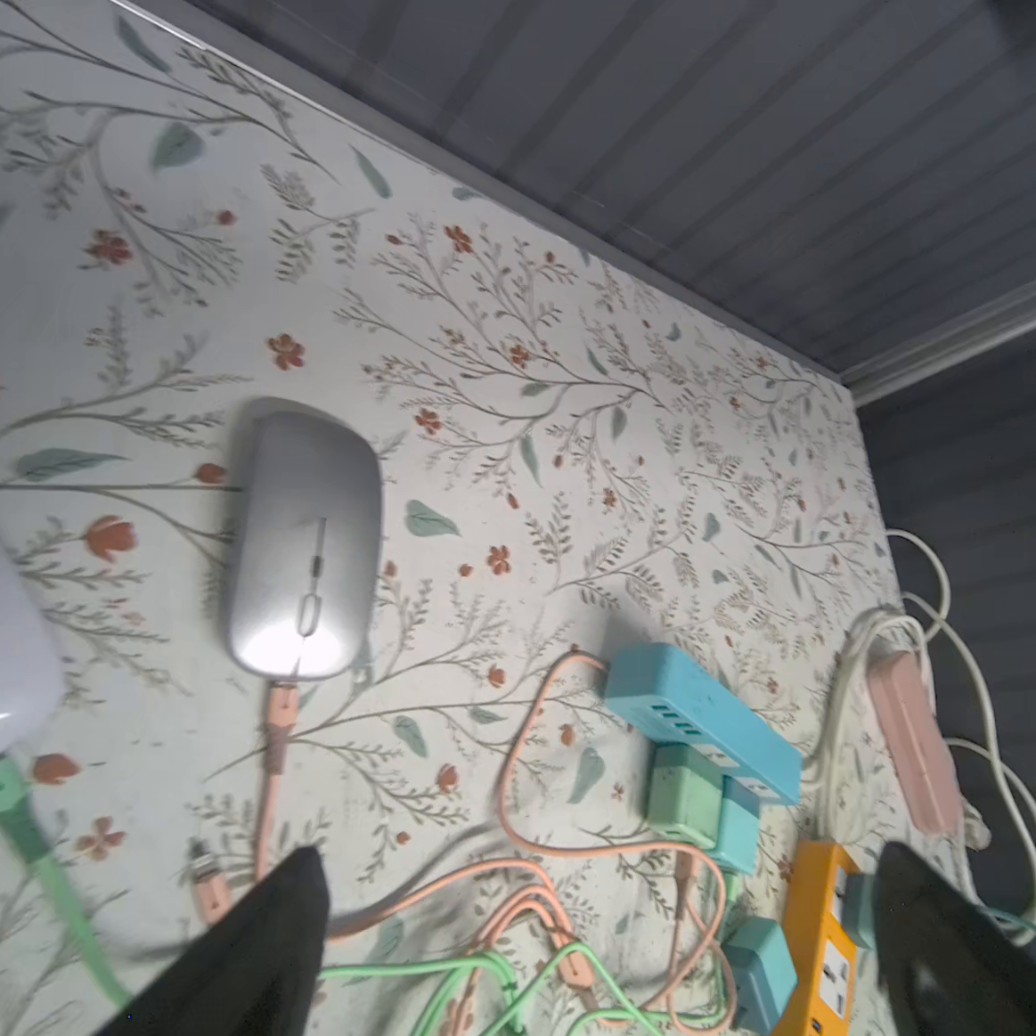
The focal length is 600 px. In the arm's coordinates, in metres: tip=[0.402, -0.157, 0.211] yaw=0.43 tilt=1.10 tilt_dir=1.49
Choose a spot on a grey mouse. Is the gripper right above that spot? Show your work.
Grey mouse: at (302, 591)
Going straight down, the gripper lands at: (242, 843)
Error right in the image ≈ -0.003 m
Error up in the image ≈ 0.085 m
Image right, in the arm's axes = (cos(yaw), sin(yaw)) = (cos(0.43), sin(0.43)) = (0.909, 0.417)
Image up, in the arm's axes = (-sin(yaw), cos(yaw)) = (-0.417, 0.909)
Move = error right · image right + error up · image up = -0.003 · (0.909, 0.417) + 0.085 · (-0.417, 0.909) = (-0.038, 0.076) m
Target = tip + move = (0.402, -0.157) + (-0.038, 0.076) = (0.364, -0.081) m
Length of the move = √((-0.038)² + 0.076²) = 0.085 m
Lined up (within 0.02 m)? 0.085 ≥ 0.02, so no
